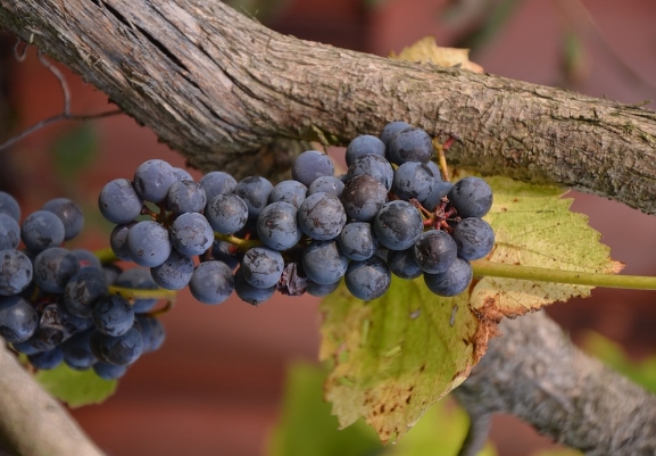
Prompt: Between the bunch of grapes at [304, 224] and the purple grape at [322, 216], what's the distance? Report lengths in centimetres.
Response: About 0.7cm.

Prompt: Which is at less depth: the point at [396, 384] or the purple grape at [322, 216]?
Response: The purple grape at [322, 216] is the nearer one.

Prompt: I'd like the distance from the camera to the green stem at [142, 293]. Report lengths in centimetres.
Response: 32.1cm, roughly.

Prompt: What distance is the bunch of grapes at [304, 224] from the camera at? Report lengths in centimetres.
Response: 28.4cm, roughly.

Prompt: In three-dimensional space, how far apart are the single grape at [59, 324] and the green grape leaf at [456, 328]? Report lengths in centimetres.
Response: I get 13.1cm.

Prompt: From where this photo was taken, how far away is the green grape leaf at [456, 328]? Report lengths in centimetres.
Response: Somewhere near 32.5cm.

Prompt: does the camera sit more than 42cm from the grape stem at [238, 241]
(Y/N)
Response: N

Prompt: the depth at the point at [184, 49]? Report lengths in centimetres.
Response: The point at [184, 49] sits about 31.6cm away.

